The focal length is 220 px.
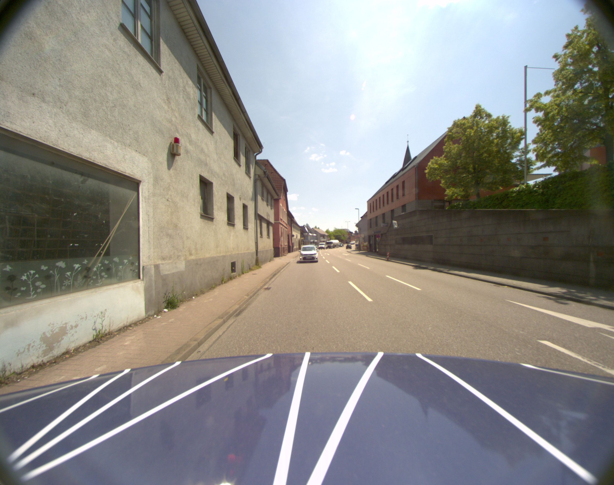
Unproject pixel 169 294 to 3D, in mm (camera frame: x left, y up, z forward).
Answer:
(3094, -1091, 4808)

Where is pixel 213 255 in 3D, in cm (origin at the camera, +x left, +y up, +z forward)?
(315, -34, 719)

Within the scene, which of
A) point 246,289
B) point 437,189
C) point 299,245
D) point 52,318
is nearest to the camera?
point 52,318

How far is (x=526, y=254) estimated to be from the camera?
29.0 feet

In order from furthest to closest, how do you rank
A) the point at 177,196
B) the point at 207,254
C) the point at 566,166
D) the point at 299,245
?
1. the point at 299,245
2. the point at 566,166
3. the point at 207,254
4. the point at 177,196

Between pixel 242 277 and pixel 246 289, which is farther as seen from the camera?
pixel 242 277

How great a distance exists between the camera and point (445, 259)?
14176 millimetres

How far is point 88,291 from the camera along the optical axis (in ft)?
10.1

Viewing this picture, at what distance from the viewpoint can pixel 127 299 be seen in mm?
3719

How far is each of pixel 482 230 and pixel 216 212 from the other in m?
12.6

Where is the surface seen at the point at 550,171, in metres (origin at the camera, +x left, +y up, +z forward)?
(-12.19, 3.68, 10.86)

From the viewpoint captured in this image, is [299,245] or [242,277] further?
[299,245]

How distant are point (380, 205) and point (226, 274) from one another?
100ft

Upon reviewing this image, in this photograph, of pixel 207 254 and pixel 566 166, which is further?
pixel 566 166

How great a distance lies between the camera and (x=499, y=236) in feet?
33.0

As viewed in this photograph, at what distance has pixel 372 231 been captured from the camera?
38.2 m

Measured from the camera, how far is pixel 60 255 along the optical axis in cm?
328

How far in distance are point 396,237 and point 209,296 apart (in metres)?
19.9

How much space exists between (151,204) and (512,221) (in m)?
13.1

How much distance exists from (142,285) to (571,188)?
611 inches

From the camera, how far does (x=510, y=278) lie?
9.48m

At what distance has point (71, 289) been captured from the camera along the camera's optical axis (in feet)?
9.94

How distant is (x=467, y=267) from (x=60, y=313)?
15.4m
